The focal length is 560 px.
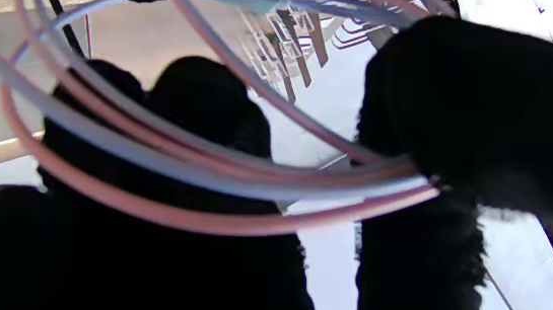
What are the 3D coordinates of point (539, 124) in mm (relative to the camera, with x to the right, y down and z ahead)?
(32, -4, 68)

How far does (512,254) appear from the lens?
1.207m

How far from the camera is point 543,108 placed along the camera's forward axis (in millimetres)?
68

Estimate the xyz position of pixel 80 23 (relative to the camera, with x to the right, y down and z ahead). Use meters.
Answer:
(-0.217, -0.146, 0.601)

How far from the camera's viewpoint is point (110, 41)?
0.624 m

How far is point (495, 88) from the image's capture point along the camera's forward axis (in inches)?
2.89

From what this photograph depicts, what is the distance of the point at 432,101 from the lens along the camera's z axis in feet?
0.261

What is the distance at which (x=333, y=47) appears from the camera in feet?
3.495

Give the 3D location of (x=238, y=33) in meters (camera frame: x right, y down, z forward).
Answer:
(-0.057, -0.185, 0.828)

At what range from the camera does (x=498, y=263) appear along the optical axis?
3.797ft

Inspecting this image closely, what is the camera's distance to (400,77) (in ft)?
0.277

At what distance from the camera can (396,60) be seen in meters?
0.086
